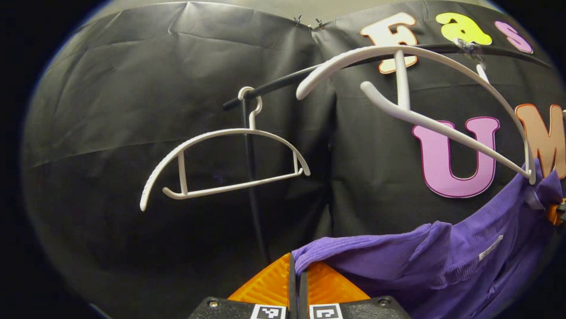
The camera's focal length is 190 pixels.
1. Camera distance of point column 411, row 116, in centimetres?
7.9 cm
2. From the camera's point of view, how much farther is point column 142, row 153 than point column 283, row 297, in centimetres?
25.3 cm
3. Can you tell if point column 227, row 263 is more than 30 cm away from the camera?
yes
